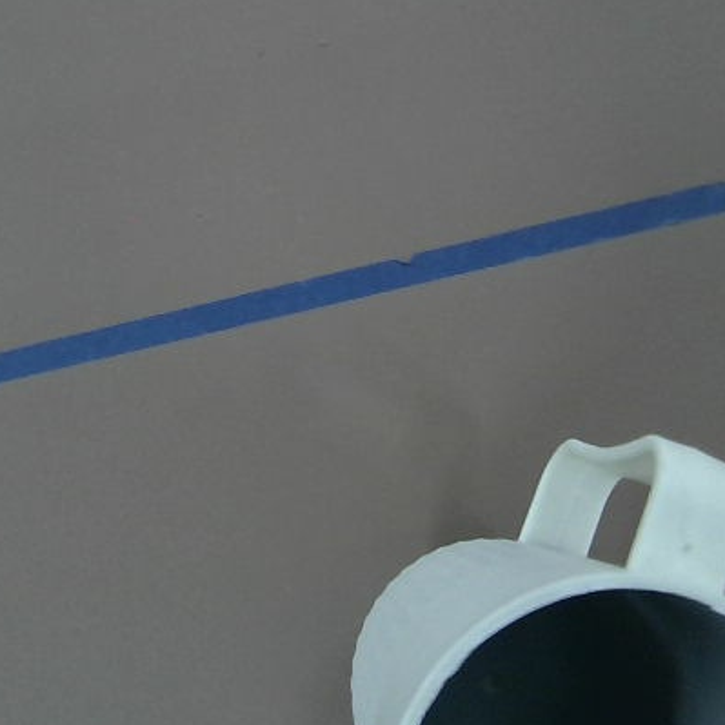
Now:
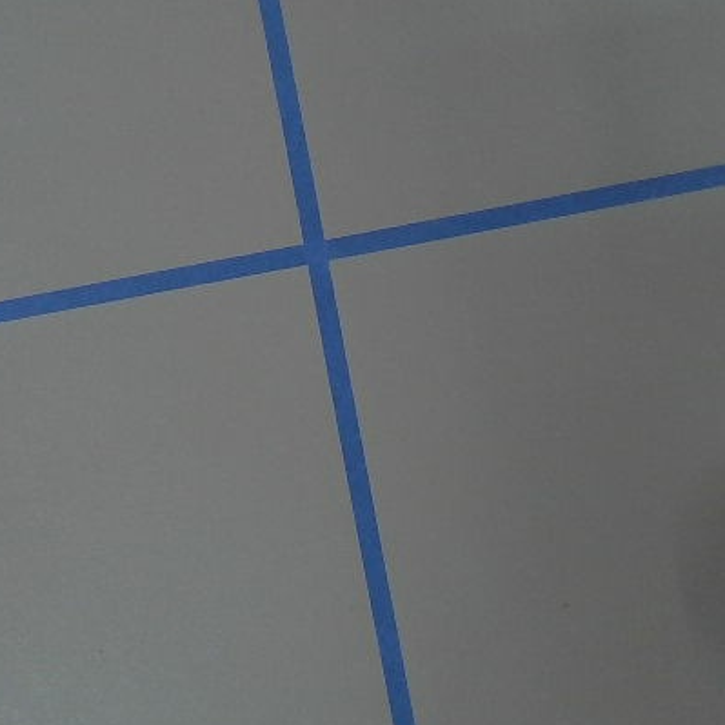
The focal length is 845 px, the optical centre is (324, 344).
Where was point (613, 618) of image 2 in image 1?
out of view
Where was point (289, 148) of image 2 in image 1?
out of view
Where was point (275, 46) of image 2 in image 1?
out of view
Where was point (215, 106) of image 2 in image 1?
out of view
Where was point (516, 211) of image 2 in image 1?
out of view
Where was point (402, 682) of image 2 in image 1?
out of view
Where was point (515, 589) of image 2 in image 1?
out of view
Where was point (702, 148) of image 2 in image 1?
[161, 283]
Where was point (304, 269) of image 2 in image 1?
out of view
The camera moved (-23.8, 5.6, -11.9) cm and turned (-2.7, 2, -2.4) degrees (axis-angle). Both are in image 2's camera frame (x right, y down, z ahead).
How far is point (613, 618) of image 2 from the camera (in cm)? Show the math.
In image 1: out of view, so can't triangulate
Depth by eye ≈ 39.2 cm
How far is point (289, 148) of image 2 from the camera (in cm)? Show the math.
In image 1: out of view, so can't triangulate
Depth by eye ≈ 39.9 cm
